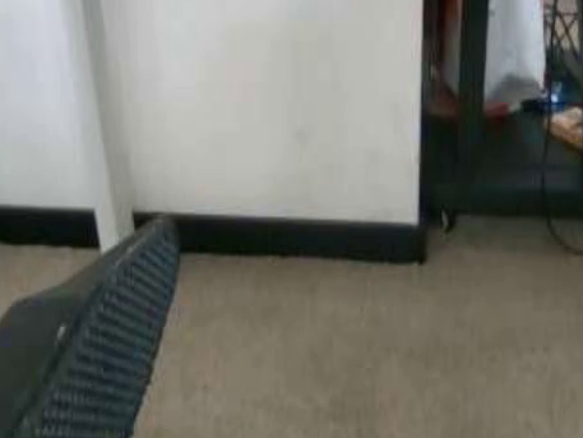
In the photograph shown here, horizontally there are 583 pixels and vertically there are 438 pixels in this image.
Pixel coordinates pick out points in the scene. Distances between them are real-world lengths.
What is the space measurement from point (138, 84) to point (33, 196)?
9.13 inches

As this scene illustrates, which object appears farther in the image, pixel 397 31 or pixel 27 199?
pixel 27 199

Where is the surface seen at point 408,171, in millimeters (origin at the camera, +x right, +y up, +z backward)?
(176, 51, -895)

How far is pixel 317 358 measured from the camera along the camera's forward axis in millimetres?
795

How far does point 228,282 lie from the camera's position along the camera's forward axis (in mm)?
929

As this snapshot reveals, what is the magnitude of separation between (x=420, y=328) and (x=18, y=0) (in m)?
0.652

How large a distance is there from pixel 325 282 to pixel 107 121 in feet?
1.119

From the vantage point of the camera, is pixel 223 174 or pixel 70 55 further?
pixel 223 174

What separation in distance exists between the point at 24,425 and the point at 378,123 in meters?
0.824

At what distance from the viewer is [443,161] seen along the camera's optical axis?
3.312 feet

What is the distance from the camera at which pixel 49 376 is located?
83mm

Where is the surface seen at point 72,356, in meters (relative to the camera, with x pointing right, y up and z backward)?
(-0.028, -0.013, -0.086)

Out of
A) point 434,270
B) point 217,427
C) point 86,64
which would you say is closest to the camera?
point 217,427

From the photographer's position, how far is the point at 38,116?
969 mm

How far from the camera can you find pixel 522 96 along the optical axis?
1.081 metres

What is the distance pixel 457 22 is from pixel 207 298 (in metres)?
0.545

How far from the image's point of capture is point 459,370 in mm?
757

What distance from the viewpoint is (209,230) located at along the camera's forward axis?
0.976 metres

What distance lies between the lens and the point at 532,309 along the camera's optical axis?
0.833m

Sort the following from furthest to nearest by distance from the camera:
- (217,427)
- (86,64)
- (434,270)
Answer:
(434,270) > (86,64) > (217,427)

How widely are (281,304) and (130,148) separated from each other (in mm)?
288

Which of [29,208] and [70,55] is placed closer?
[70,55]

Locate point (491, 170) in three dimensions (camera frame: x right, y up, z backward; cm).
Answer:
(33.1, 5.8, -98.3)
